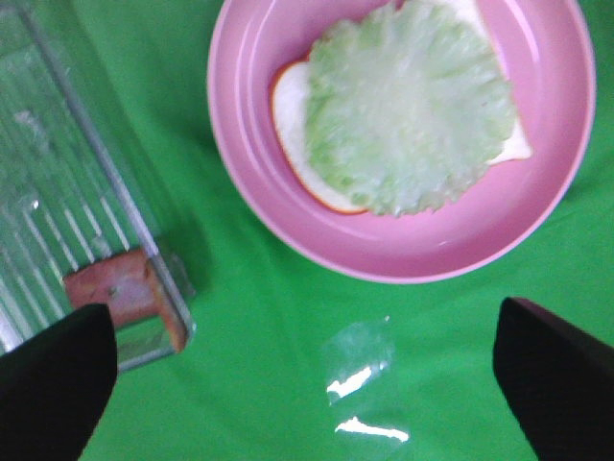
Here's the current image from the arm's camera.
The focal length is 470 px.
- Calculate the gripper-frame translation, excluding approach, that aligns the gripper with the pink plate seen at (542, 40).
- 0.136 m right and 0.066 m up should do it.
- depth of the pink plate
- I'd estimate 0.268 m.
